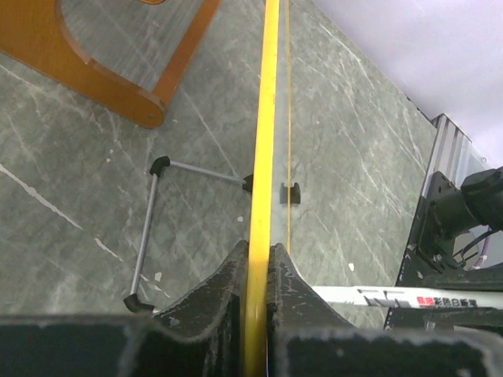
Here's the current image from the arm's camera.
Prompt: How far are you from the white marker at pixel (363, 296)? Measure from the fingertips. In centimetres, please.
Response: 7.1

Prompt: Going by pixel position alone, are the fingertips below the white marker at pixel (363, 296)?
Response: no

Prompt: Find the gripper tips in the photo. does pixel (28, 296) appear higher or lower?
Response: lower

